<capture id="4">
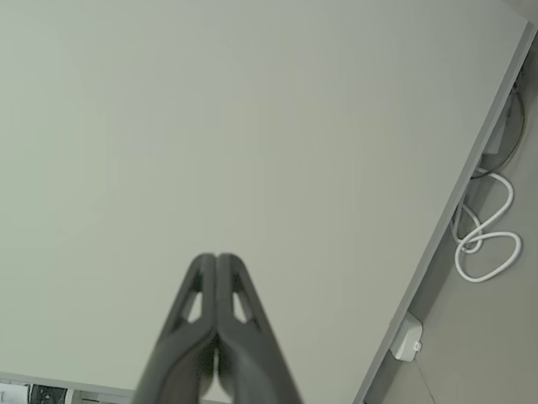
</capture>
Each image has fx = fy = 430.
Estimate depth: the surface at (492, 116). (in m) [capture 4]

0.746m

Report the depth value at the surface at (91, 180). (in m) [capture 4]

0.715m

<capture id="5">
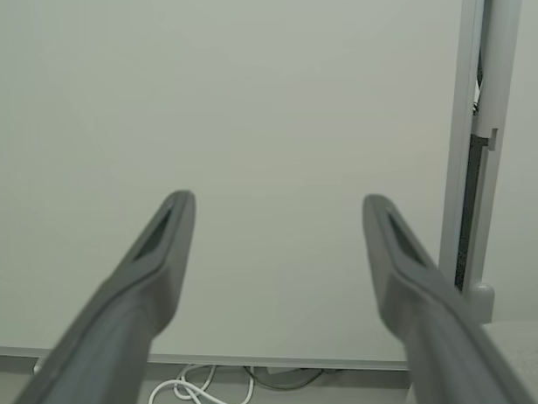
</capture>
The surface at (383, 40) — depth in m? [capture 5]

0.593m

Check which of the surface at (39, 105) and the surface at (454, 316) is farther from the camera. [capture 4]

the surface at (454, 316)

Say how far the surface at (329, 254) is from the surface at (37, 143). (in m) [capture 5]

0.512m

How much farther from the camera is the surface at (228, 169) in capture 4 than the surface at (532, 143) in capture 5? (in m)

0.117m

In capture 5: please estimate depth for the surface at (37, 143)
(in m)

0.703m

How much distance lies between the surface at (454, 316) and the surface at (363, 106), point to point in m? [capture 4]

0.443m

